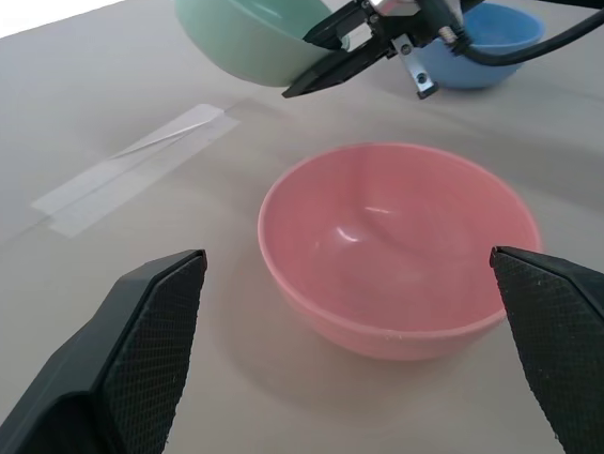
Query: Find the distance between the spot at pixel (306, 46) and the camera.
Result: Close to 24.4 cm.
Query: How much is the distance from the spot at pixel (297, 196) to the spot at pixel (180, 114)?
Result: Estimated: 22.5 cm.
Query: Compare the depth of the spot at pixel (180, 114) and the spot at pixel (371, 240). Which is farther?
Result: The spot at pixel (180, 114) sits farther back.
Query: I'd like the distance from the camera to the spot at pixel (401, 44).
Result: It's 25.6 cm away.
Query: Compute the depth of the spot at pixel (460, 99) in camera coordinates.
Result: It's roughly 40.8 cm from the lens.
